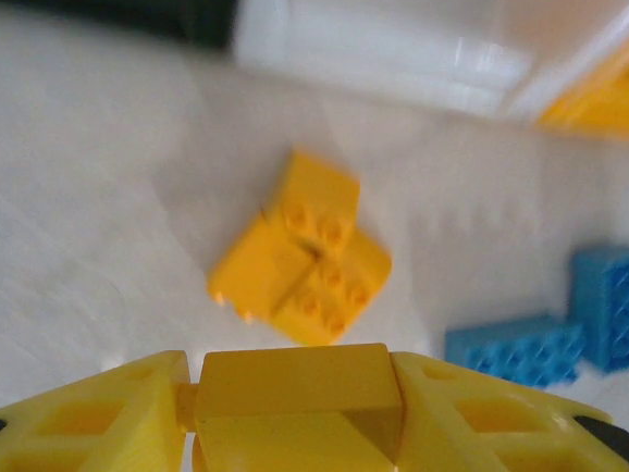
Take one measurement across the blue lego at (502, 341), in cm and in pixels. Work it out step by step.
Actual size ≈ 6.6 cm
Edges: (453, 330), (579, 359)
Apparent size = √((579 − 453)² + (359 − 330)²) = 129 px
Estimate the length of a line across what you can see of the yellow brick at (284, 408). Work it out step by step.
Actual size ≈ 3.7 cm
Edges: (195, 408), (402, 408)
Apparent size = 402 − 195 = 207 px
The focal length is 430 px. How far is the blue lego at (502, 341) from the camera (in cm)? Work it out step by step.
Depth = focal length × actual size / apparent size = 430 × 6.6 / 129 = 22.0 cm
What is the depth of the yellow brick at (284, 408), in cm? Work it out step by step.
Depth = focal length × actual size / apparent size = 430 × 3.7 / 207 = 7.7 cm
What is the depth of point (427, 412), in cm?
6.8
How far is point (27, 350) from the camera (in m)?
0.191
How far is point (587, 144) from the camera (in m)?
0.213
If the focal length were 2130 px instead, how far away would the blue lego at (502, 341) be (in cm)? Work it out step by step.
Depth = focal length × actual size / apparent size = 2130 × 6.6 / 129 = 109.0 cm
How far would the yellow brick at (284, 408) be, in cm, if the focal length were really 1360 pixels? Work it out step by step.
Depth = focal length × actual size / apparent size = 1360 × 3.7 / 207 = 24.3 cm
